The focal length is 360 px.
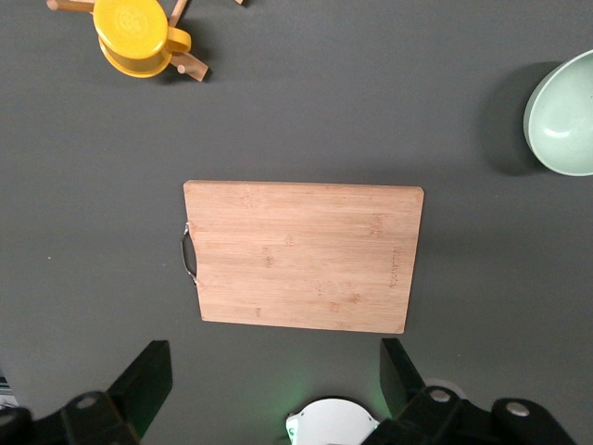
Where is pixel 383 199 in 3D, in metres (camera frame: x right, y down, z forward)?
(0.113, -0.036, 0.484)

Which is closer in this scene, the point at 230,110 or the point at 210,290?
the point at 230,110

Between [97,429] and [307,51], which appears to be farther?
[307,51]

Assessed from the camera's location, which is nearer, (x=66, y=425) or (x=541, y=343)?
(x=66, y=425)

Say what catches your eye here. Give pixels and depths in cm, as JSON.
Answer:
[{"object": "board", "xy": [305, 257], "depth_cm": 53.0}]

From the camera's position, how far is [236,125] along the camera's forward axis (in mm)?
479

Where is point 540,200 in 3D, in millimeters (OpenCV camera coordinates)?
(323, -34, 476)

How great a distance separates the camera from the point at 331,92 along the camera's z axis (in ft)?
1.479

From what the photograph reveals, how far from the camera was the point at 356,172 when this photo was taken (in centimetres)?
48.7

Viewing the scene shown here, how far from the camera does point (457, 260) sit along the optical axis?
1.711ft

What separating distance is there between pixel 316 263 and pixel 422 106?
257 mm

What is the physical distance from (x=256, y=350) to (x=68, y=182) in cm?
40.3

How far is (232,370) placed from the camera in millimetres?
649

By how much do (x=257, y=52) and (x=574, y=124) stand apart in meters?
0.392

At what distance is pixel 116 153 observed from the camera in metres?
0.510

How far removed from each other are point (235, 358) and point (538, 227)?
0.521 metres

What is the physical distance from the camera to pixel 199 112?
1.565 feet

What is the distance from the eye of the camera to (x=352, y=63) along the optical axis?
436mm
